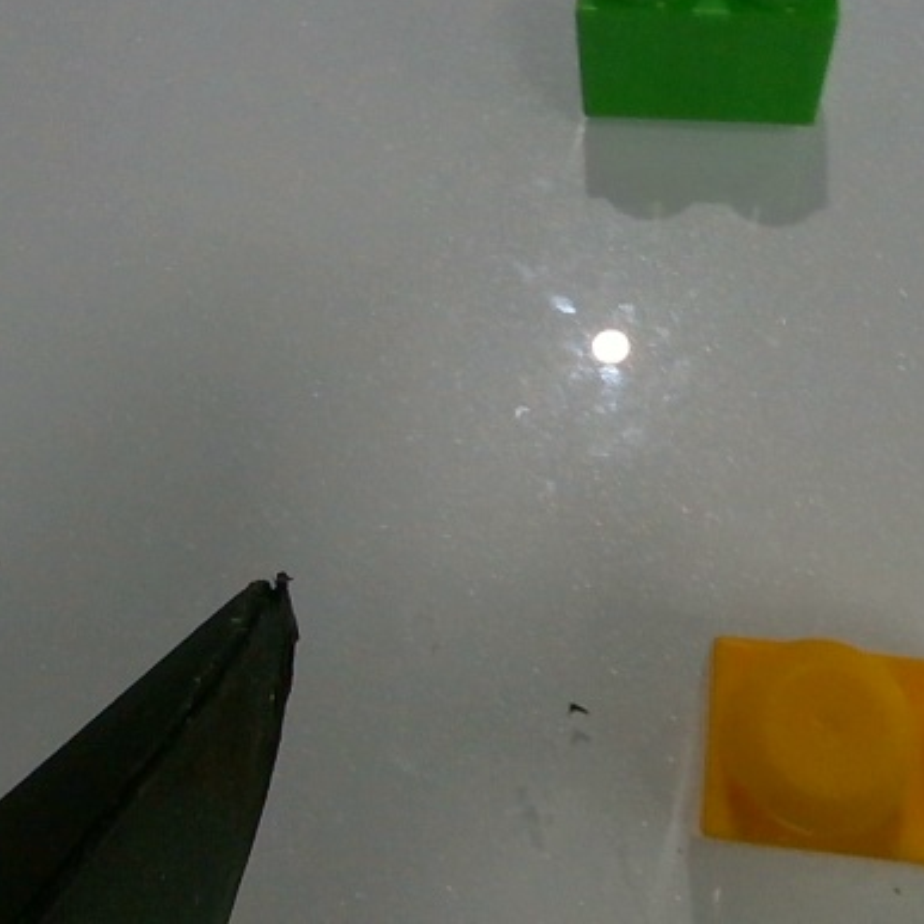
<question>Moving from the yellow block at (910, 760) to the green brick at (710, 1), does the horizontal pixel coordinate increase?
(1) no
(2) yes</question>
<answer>(1)</answer>
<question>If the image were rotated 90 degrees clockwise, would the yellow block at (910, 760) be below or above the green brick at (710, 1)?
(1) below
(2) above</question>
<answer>(1)</answer>
